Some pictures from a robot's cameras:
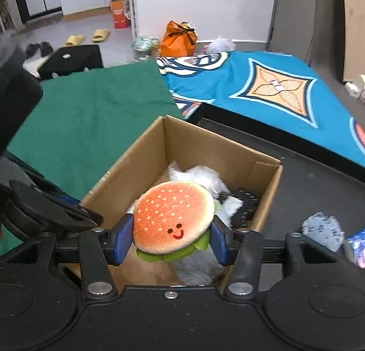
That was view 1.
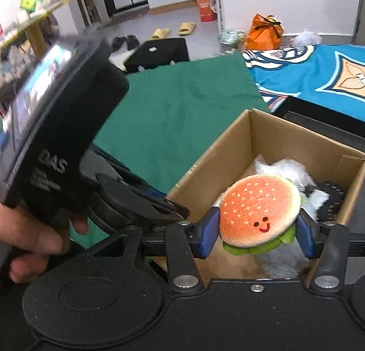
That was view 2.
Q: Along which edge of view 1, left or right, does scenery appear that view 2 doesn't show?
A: Right.
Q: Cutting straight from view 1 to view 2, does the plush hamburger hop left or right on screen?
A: Right.
